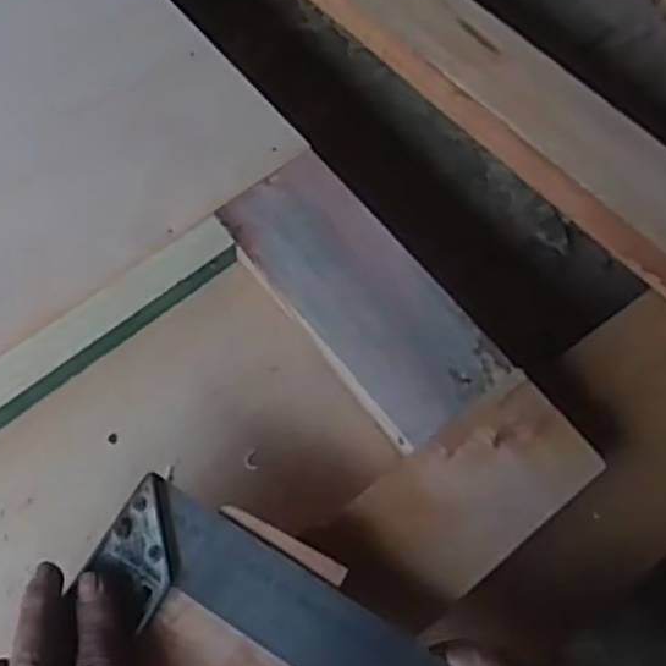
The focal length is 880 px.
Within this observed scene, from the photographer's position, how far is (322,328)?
0.51 meters

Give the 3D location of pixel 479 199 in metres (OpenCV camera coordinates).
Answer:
(0.110, -0.103, 0.671)

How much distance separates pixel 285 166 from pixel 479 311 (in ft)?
0.69

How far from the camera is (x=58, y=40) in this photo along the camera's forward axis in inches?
22.20

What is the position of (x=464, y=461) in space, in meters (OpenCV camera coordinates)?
(0.070, 0.067, 0.487)

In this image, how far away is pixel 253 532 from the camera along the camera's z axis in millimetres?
437

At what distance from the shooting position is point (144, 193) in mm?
534

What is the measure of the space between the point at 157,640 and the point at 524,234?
1.285ft

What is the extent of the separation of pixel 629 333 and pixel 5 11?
0.46 metres

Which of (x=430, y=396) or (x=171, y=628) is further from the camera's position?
(x=430, y=396)

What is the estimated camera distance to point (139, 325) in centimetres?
51.7

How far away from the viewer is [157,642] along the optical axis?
422mm

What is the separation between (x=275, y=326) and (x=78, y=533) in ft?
0.54

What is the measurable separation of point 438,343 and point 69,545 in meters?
0.23

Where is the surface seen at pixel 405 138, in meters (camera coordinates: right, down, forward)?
(0.056, -0.154, 0.686)

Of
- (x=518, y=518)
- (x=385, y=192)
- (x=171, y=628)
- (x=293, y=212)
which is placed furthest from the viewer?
(x=385, y=192)

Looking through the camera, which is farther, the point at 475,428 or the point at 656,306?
the point at 656,306

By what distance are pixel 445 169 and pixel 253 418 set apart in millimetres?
270

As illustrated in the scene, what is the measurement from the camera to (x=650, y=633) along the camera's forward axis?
553 mm

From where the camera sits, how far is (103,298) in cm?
51.1

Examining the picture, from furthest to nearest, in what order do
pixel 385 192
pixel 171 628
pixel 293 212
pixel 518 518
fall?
pixel 385 192
pixel 293 212
pixel 518 518
pixel 171 628

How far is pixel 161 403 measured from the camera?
0.53 metres

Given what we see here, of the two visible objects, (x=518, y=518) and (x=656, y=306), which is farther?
(x=656, y=306)
